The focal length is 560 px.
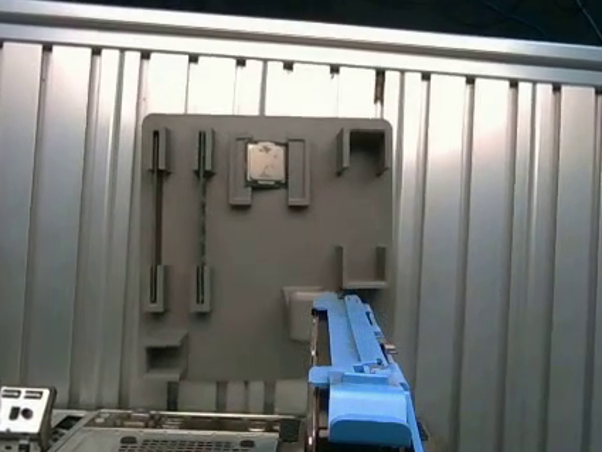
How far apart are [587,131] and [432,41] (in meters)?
0.160

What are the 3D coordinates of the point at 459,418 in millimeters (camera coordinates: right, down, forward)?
(136, 166, 475)

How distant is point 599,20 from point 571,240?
43.97 inches

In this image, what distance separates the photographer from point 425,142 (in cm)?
48.4

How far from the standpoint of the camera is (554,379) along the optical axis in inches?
18.87

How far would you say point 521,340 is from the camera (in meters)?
0.479

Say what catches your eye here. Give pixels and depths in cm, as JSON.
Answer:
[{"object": "ribbed metal desk", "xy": [580, 275], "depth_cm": 48.3}, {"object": "grey holder plate", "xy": [267, 233], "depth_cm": 46.3}]

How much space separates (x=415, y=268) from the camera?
0.479m

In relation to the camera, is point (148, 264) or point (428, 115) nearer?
point (148, 264)

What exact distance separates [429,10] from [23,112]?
1102 millimetres

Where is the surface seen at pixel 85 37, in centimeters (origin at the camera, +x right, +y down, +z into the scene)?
(-17.9, -15.7, 47.1)

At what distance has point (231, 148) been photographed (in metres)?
0.454

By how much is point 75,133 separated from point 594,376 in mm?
491

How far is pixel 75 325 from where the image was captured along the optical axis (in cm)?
46.5

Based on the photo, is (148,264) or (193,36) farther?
(193,36)

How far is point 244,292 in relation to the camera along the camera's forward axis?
0.461 meters

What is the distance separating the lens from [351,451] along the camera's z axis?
113mm

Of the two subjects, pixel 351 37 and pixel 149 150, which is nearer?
pixel 149 150
